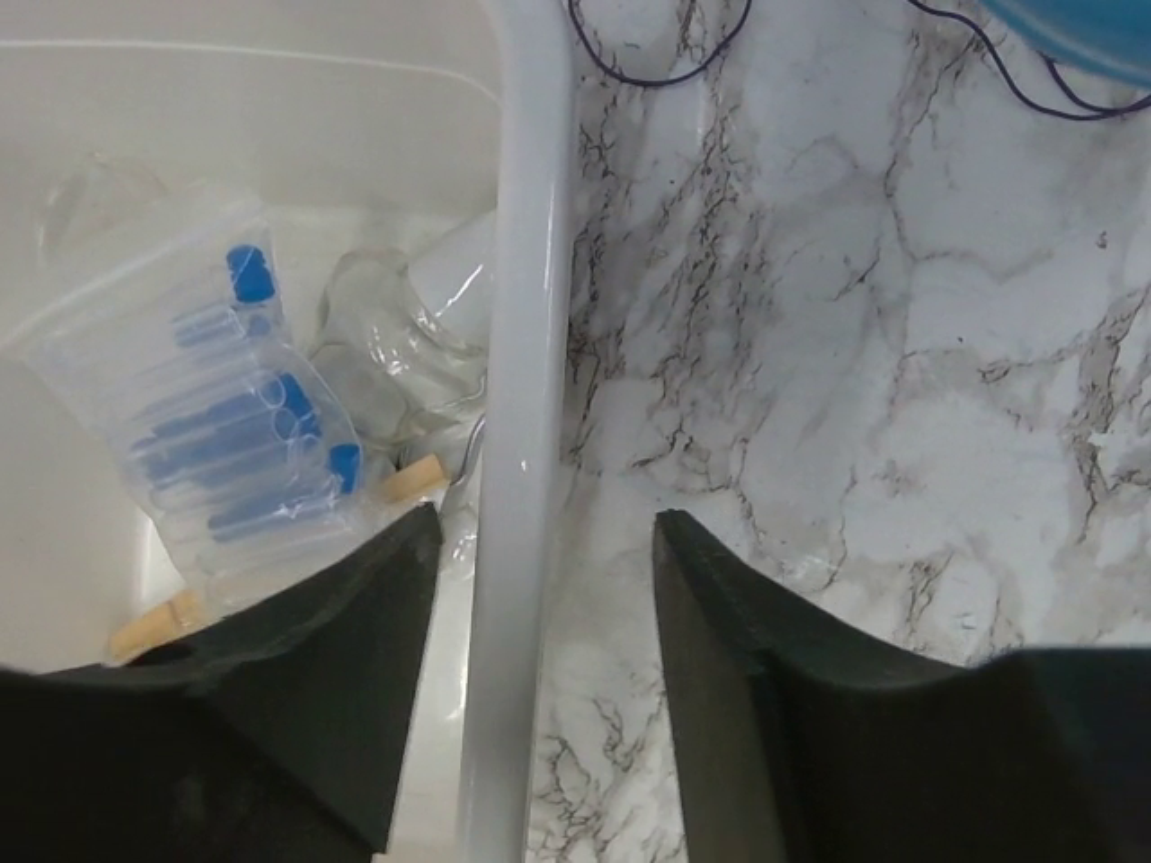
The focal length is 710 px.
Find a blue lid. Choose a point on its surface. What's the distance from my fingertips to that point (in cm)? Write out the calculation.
Where the fingertips would meet: pixel (549, 529), depth: about 14.9 cm
Blue lid: pixel (254, 286), depth: about 23.8 cm
Ahead = object depth - fingertip depth = 23.8 - 14.9 = 8.9 cm
Right of the fingertips: about -10.4 cm
Down from the fingertips: about -7.1 cm
Distance = sqrt(ahead^2 + right^2 + down^2) = sqrt(8.9^2 + (-10.4)^2 + (-7.1)^2) = 15.4 cm
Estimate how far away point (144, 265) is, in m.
0.238
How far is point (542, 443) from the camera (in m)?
0.133
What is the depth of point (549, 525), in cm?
13.5
